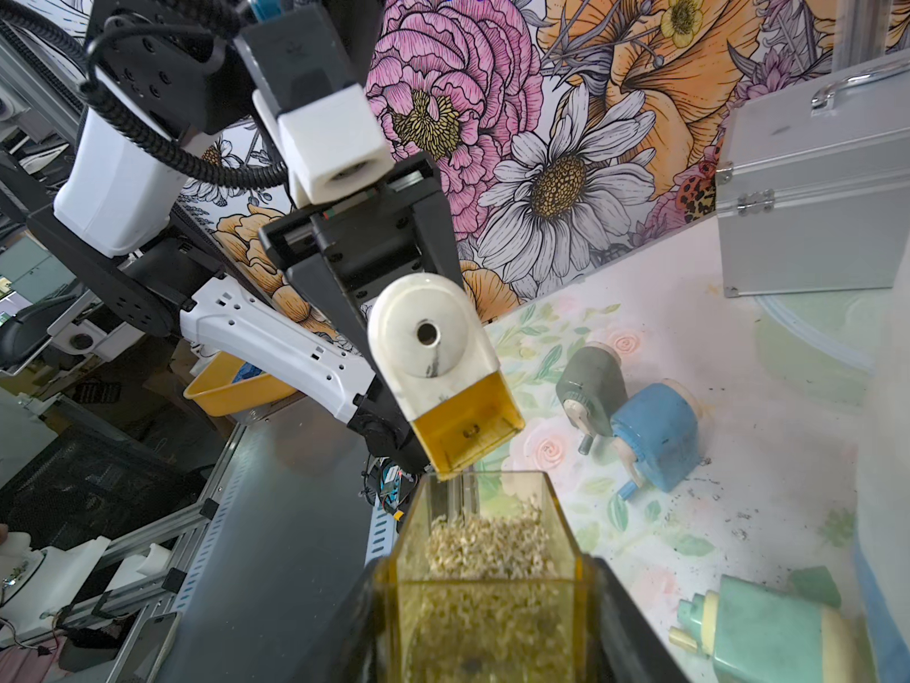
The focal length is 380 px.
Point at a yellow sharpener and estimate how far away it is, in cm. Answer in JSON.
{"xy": [435, 359], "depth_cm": 16.0}
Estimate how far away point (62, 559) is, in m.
0.688
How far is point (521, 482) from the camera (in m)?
0.126
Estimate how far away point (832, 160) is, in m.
0.353
